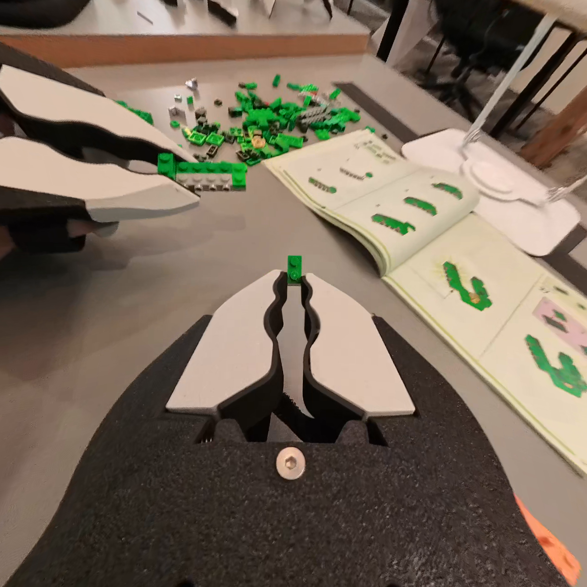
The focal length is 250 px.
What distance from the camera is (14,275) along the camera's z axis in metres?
0.18

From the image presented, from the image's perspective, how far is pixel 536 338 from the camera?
0.23m

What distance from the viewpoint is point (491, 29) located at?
110.7 cm

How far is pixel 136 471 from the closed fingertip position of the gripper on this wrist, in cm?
10.8

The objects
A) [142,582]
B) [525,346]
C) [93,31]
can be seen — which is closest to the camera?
[142,582]

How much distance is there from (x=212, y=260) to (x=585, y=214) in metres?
0.51

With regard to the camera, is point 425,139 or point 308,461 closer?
point 308,461

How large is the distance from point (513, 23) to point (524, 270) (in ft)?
5.08

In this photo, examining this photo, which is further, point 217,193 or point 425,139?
point 425,139

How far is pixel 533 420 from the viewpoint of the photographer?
0.18 metres

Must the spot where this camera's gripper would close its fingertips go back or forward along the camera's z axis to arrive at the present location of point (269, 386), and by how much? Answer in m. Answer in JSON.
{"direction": "back", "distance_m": 0.074}

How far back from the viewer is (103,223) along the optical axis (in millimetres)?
140

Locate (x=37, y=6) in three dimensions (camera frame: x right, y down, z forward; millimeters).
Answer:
(-291, -327, 280)

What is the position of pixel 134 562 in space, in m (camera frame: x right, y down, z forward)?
(-0.025, 0.041, 0.038)

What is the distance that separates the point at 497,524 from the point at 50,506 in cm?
19.0

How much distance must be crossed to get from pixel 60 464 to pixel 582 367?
39.1cm

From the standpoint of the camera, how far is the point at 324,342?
8.3 cm

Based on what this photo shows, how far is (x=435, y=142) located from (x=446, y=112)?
0.14 meters

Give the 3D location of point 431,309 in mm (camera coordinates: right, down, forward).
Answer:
(124, 15, 221)

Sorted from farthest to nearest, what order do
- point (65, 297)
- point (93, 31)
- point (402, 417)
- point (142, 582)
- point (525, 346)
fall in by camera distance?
point (93, 31) > point (525, 346) > point (65, 297) > point (402, 417) > point (142, 582)

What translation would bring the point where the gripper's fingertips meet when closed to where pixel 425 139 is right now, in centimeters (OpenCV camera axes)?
(19.9, -22.3, 22.9)

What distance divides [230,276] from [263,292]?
108 millimetres

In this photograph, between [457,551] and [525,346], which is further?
[525,346]

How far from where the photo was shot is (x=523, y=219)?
0.31 meters

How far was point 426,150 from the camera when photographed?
35.6 cm

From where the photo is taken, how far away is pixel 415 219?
0.24 meters

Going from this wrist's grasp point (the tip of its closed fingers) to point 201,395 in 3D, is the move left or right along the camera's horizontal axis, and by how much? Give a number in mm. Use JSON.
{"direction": "left", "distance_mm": 25}
